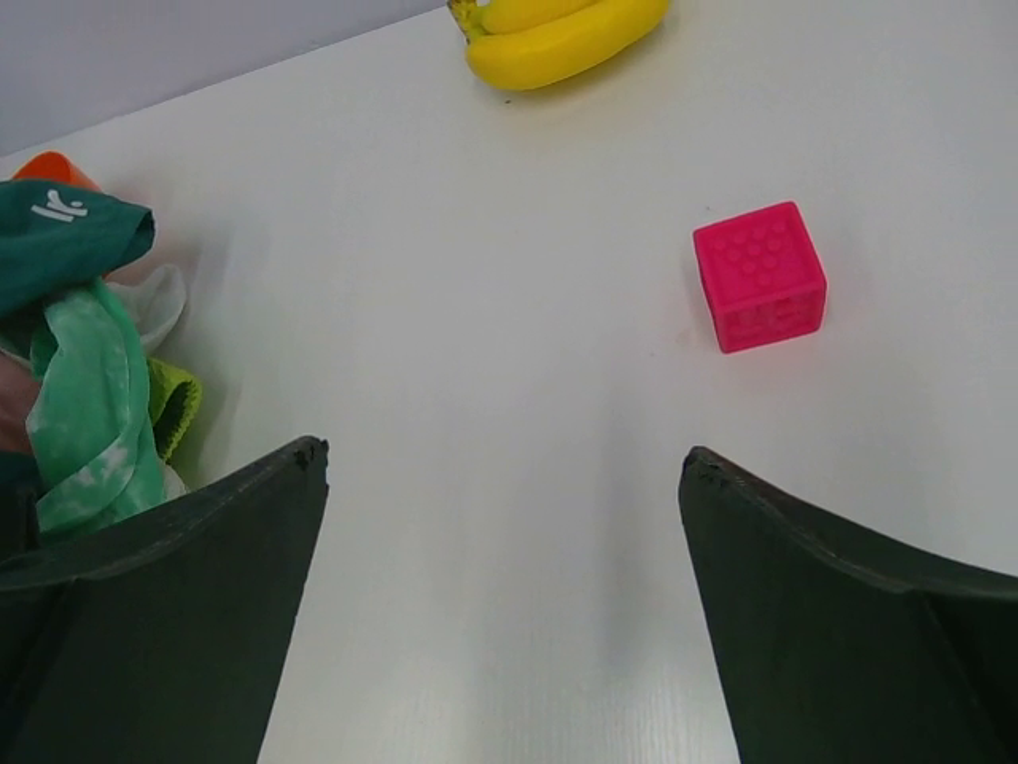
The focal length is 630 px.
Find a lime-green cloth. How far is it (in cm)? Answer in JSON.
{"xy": [175, 389], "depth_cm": 45.9}
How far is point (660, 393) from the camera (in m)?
0.36
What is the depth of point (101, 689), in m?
0.07
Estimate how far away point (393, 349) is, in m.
0.44
